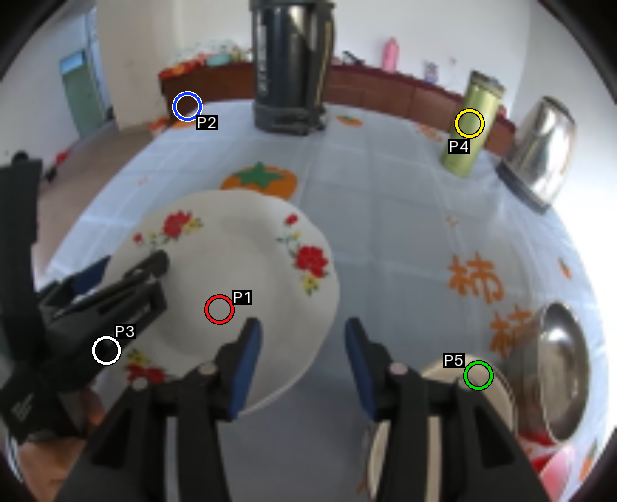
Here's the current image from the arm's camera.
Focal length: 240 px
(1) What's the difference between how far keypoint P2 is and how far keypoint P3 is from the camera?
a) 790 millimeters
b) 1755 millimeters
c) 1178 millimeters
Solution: b
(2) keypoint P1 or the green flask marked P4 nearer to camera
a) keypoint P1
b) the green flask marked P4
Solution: a
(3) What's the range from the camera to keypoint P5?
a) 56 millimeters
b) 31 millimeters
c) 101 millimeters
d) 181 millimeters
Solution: c
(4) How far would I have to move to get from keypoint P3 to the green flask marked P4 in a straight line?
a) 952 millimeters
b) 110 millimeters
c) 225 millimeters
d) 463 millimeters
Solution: d
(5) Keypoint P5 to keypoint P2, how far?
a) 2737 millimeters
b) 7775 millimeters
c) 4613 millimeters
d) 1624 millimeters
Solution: a
